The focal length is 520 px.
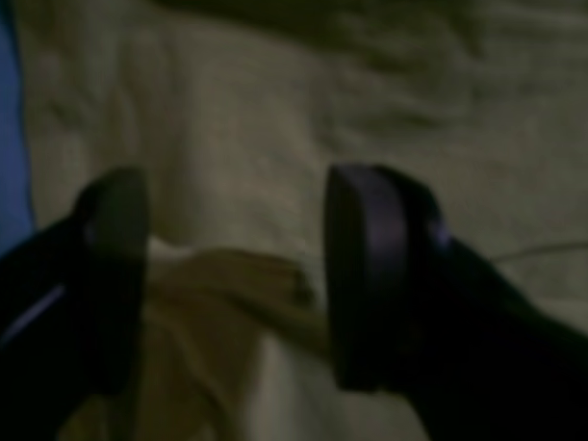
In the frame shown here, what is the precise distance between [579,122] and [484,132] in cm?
2.7

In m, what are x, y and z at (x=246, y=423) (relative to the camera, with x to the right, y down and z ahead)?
(-0.014, 0.058, 0.147)

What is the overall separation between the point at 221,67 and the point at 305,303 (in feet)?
0.26

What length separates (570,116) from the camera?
162mm

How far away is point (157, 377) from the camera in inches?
6.08

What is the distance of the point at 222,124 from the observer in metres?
0.17

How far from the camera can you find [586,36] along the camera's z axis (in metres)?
0.16

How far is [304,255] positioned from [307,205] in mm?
16

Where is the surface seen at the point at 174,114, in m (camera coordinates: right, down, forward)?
(-0.039, -0.034, 0.170)

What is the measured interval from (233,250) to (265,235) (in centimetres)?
1.1

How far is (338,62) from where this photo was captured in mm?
169

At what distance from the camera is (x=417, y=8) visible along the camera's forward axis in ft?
0.55

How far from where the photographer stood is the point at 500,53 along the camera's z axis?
16.5cm

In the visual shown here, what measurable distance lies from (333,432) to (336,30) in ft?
0.41

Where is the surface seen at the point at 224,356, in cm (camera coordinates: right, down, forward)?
(-2.1, 4.1, 15.3)

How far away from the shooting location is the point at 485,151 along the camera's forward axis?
16.3cm

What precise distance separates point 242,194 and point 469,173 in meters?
0.07

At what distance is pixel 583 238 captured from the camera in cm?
15.9
